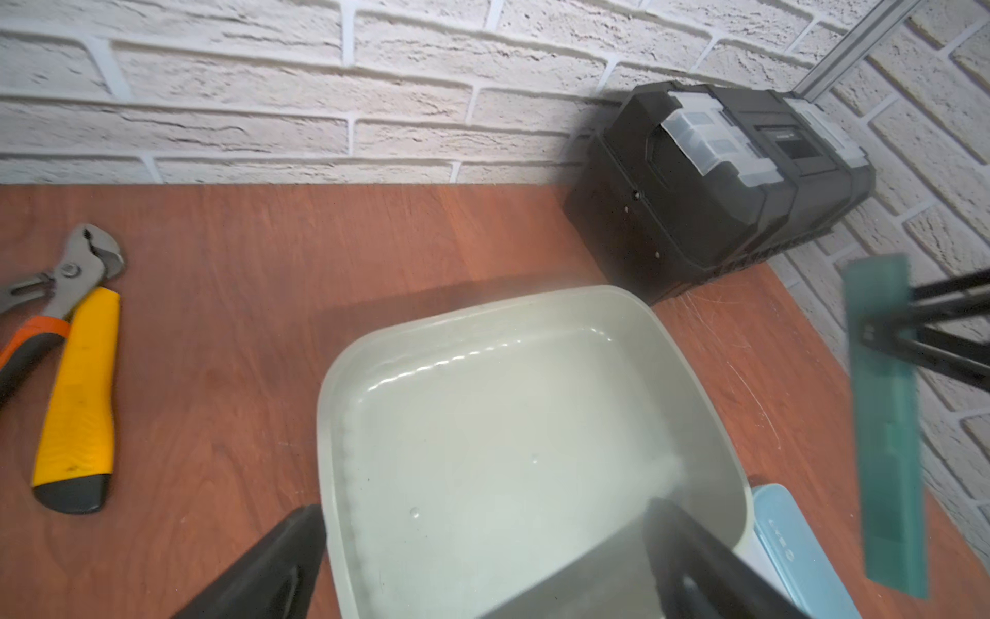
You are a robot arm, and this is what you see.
Where does the yellow handle @ 87,351 sit, left or right, with respect to the gripper?
left
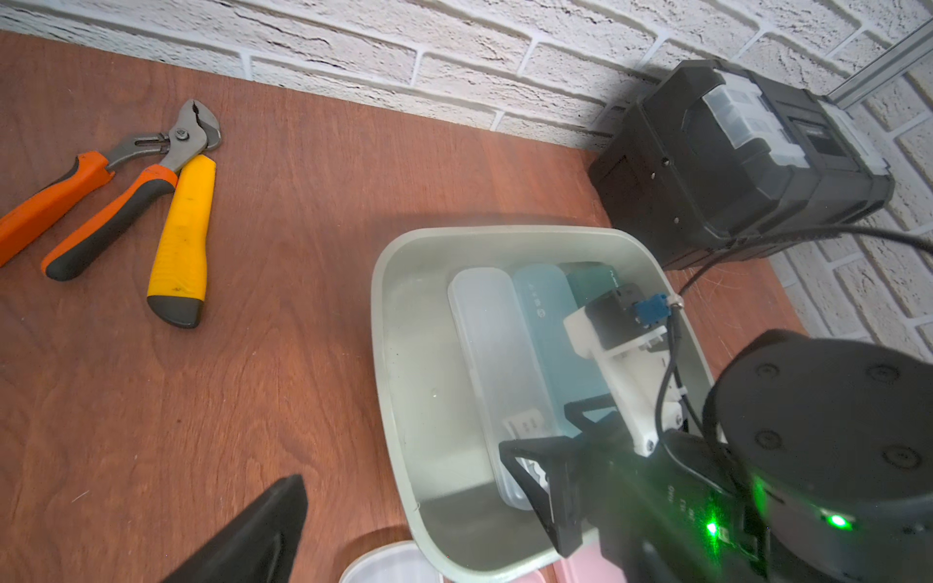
Where does the yellow-handled knife @ 180,268 sit, left or right, with respect to the gripper?
left
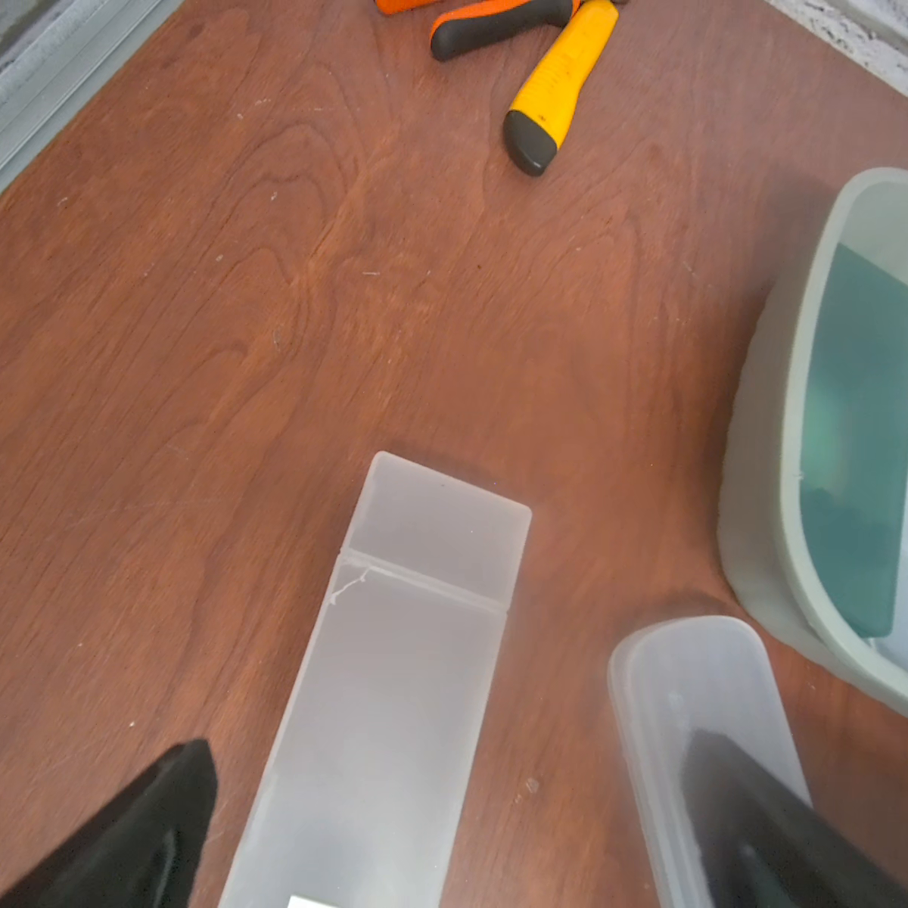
Where does the yellow utility knife @ 537,121 sit, left or right, with respect to the gripper?
right
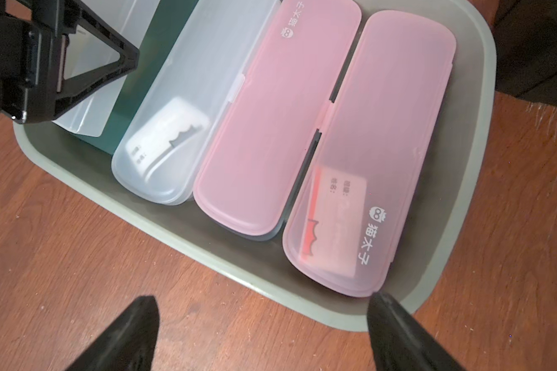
Where does the pink case @ 346,222 sit, left or right, with respect to the gripper?
right
